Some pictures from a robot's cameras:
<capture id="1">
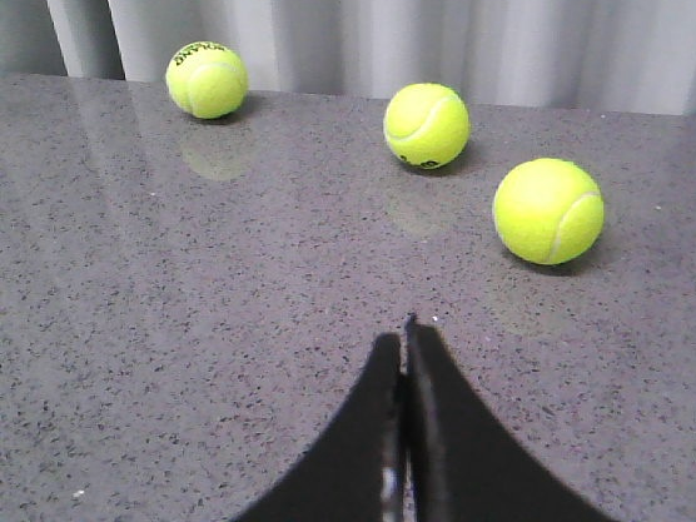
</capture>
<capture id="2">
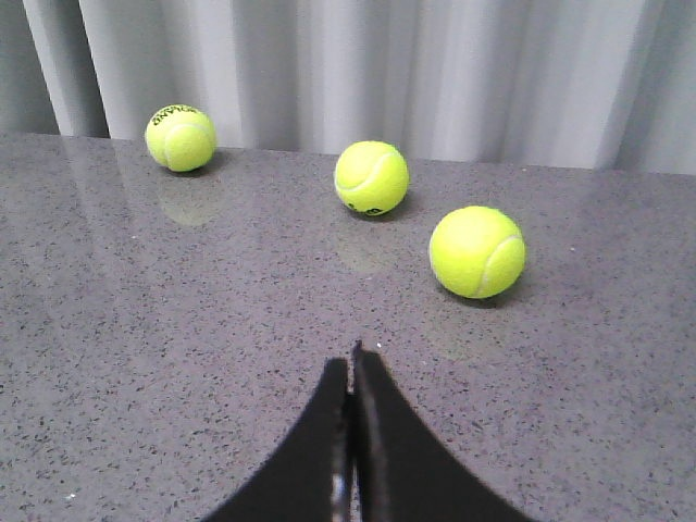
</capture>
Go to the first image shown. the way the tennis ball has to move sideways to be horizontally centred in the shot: left.
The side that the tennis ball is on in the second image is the right.
